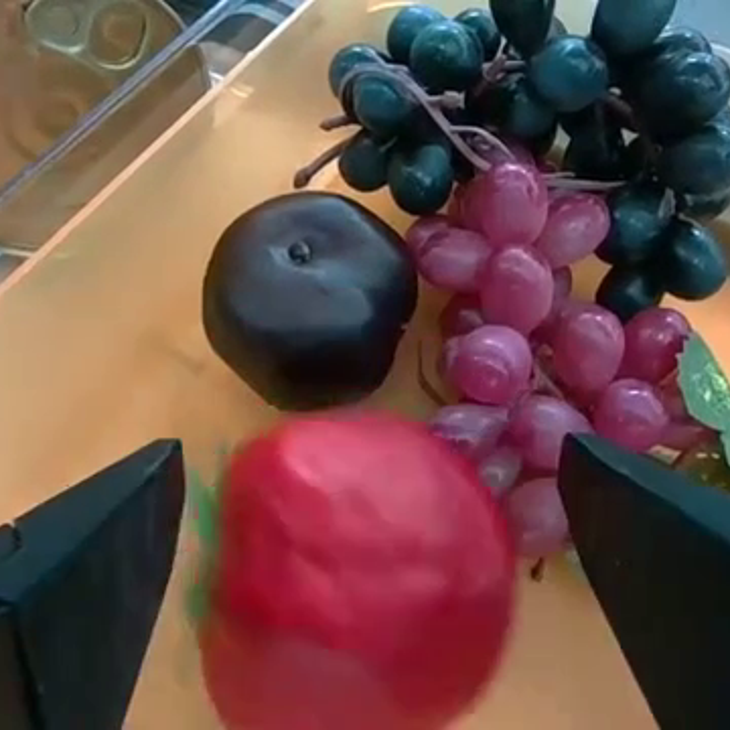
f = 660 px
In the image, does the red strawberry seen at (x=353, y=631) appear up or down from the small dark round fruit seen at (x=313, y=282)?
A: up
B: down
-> B: down
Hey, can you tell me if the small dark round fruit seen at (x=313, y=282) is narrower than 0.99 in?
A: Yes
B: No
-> B: No
